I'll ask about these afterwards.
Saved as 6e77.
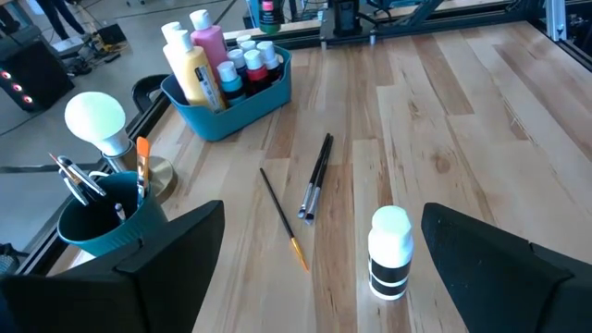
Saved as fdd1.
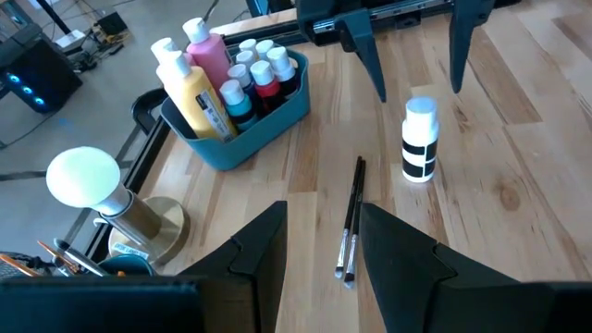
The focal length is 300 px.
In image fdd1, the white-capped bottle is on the right.
